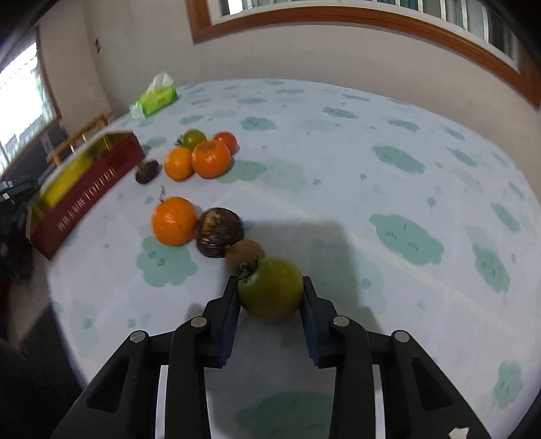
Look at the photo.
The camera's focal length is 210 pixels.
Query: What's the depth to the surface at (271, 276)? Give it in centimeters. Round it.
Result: Depth: 10 cm.
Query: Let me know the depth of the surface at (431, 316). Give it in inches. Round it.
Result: 4 in, roughly.
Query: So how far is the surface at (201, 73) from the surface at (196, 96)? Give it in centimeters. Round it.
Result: Close to 62 cm.
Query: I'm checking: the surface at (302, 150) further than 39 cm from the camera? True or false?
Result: False
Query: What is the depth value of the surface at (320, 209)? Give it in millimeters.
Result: Maybe 169 mm.
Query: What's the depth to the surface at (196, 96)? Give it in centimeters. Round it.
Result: That's 49 cm.
